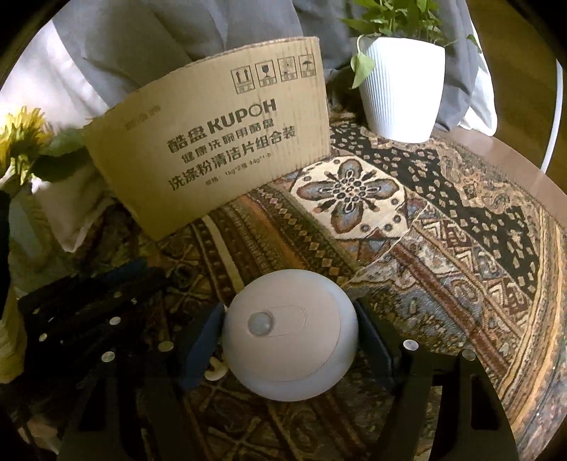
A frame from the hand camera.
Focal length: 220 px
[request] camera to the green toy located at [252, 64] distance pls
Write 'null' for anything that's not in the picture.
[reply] null
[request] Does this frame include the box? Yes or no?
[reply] Yes.
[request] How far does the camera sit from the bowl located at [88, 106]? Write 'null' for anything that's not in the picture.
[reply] null
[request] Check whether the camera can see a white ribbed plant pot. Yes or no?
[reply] Yes.
